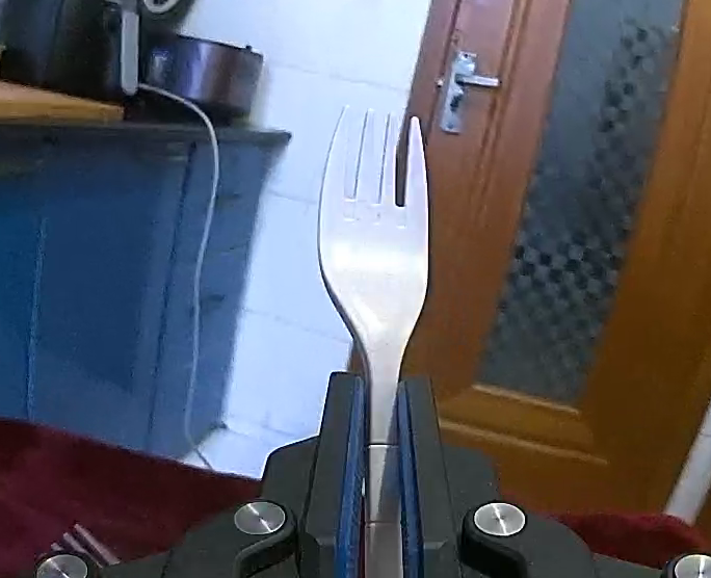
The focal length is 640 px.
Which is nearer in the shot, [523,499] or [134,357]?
[134,357]

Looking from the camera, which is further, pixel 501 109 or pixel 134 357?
pixel 501 109

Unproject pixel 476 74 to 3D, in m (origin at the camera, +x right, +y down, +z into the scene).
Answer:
(0.259, -0.457, 1.304)

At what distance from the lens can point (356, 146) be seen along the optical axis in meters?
0.149

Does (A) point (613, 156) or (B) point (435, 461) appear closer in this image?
(B) point (435, 461)

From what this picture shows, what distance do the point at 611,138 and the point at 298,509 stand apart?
136.2 centimetres

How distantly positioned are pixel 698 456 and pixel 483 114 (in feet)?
3.160

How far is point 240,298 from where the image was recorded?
1.545 m

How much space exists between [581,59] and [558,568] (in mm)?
1373

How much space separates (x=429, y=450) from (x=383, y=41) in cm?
139.1

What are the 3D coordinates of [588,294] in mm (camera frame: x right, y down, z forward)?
(517, 19, 1365)

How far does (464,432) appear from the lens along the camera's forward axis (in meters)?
1.470

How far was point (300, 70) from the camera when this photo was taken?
1.420 meters

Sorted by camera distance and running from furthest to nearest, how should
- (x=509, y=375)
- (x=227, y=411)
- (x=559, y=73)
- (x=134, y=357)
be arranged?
(x=227, y=411)
(x=509, y=375)
(x=559, y=73)
(x=134, y=357)

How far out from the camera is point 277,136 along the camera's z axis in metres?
1.403

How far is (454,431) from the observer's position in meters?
1.475

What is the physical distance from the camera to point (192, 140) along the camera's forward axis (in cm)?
107.1

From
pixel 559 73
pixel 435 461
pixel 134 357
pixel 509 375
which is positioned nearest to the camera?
pixel 435 461

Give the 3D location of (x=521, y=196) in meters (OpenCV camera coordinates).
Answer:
(0.358, -0.196, 1.345)

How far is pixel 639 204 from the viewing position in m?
1.297

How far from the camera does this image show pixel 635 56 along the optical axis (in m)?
1.227

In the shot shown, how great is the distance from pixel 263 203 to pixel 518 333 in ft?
2.179

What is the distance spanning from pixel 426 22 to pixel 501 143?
0.316 m
